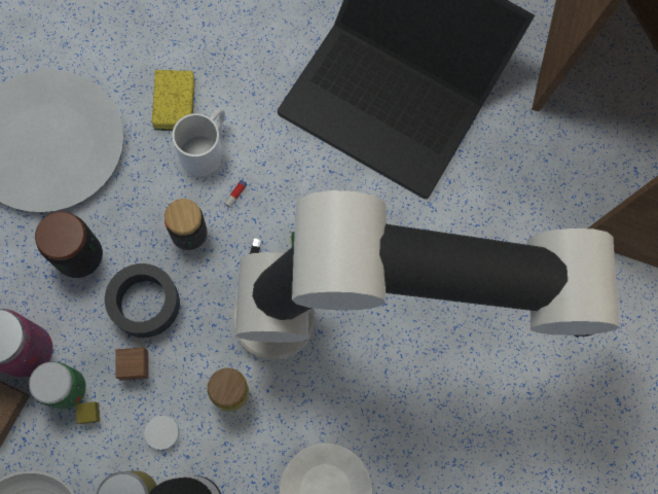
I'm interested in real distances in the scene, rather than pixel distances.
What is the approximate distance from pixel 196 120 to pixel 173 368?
0.41m

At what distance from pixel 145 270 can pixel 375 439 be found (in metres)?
0.45

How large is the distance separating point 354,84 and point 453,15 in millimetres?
207

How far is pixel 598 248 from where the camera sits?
93.0 centimetres

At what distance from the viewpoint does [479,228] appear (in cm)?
137.1

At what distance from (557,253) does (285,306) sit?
1.107ft

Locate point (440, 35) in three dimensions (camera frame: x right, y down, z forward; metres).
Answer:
(0.192, -0.364, 1.373)

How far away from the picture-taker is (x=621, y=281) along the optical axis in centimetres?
136.3

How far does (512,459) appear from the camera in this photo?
1.27 metres

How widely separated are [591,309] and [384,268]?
0.821 feet

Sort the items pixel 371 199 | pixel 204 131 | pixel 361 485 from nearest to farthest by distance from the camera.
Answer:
pixel 371 199 → pixel 361 485 → pixel 204 131

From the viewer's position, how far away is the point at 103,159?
1345 millimetres

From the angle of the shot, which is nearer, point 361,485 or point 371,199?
point 371,199

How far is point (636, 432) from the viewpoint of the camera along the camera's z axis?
4.255ft

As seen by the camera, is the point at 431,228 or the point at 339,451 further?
the point at 431,228

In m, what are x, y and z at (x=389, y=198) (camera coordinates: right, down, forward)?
(0.104, -0.084, 1.374)

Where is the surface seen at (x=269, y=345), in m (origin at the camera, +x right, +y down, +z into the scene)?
(-0.093, 0.155, 1.259)

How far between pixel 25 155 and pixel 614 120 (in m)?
1.04

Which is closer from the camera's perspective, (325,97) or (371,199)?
(371,199)

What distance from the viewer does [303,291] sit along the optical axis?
83.5 centimetres

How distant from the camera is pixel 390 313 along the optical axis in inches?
52.03

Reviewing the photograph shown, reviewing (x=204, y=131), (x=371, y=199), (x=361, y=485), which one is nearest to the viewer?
(x=371, y=199)

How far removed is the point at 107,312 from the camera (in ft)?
4.08
